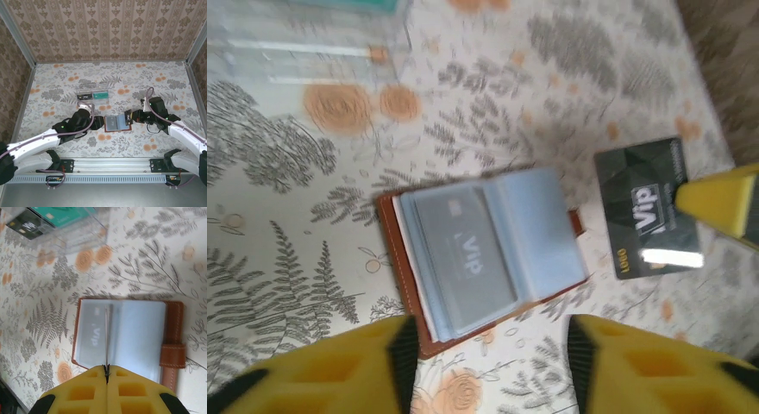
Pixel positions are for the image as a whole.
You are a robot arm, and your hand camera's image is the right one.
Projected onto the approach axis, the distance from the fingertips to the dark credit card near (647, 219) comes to 0.12 m.
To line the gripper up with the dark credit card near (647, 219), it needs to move 0.10 m to the right.
